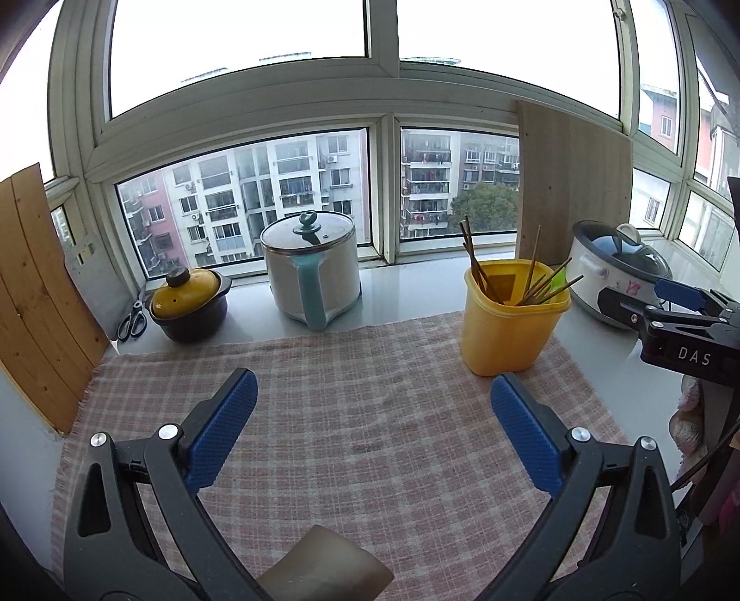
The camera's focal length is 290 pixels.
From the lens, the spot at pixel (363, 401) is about 369 millimetres away.
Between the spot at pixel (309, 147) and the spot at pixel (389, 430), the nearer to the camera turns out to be the spot at pixel (389, 430).
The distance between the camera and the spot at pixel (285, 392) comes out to 380 millimetres.
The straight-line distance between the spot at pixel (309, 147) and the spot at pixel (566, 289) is 547 millimetres.
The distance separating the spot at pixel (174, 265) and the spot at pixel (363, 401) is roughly 604 millimetres.
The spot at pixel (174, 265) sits 618 millimetres from the camera.
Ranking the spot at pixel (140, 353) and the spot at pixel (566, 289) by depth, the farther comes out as the spot at pixel (140, 353).
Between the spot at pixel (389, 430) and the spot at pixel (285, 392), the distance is 158 millimetres.
